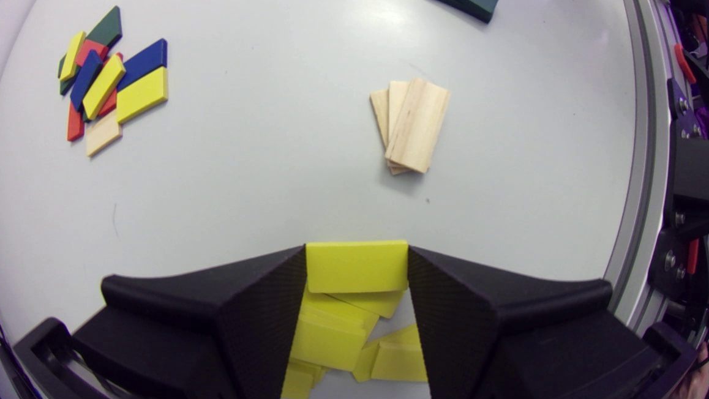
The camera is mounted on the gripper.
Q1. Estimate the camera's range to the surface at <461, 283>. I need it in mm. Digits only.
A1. 76

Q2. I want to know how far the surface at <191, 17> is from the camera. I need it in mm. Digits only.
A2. 123

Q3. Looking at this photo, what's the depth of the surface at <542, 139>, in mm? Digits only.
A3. 128

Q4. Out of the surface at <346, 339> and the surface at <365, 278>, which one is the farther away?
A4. surface at <365, 278>

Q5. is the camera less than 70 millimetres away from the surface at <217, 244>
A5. Nope.

